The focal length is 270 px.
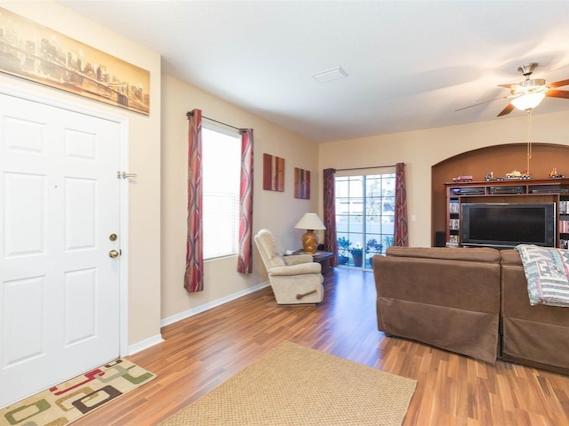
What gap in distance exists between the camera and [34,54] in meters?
1.91

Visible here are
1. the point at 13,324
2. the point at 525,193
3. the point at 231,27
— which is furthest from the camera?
the point at 525,193

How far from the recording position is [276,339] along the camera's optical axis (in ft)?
9.03

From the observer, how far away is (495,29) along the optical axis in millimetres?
2302

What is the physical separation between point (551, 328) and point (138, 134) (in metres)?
3.82

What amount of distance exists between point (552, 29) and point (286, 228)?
4129mm

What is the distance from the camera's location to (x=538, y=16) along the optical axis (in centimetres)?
215

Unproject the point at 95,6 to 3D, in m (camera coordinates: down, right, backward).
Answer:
(-1.58, -1.44, -2.07)

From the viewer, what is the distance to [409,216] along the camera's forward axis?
17.7 ft

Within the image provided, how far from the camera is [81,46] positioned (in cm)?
216

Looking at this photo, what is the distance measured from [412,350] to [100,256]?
115 inches

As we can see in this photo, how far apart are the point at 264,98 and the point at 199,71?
100cm

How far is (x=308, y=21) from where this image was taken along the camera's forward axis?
2.21m

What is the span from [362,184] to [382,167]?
0.56m

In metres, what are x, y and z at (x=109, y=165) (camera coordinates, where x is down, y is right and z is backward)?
(-0.41, -1.51, -2.33)

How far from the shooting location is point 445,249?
2.54m

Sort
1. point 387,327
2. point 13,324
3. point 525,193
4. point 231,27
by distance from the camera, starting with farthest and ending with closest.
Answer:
point 525,193, point 387,327, point 231,27, point 13,324

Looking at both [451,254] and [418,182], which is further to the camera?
[418,182]

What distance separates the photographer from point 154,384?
80.1 inches

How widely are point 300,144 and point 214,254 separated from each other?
3042 mm

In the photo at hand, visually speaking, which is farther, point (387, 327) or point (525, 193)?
point (525, 193)

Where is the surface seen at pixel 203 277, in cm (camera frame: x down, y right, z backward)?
(84, -105, -352)

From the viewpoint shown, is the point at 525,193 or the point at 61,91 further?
the point at 525,193
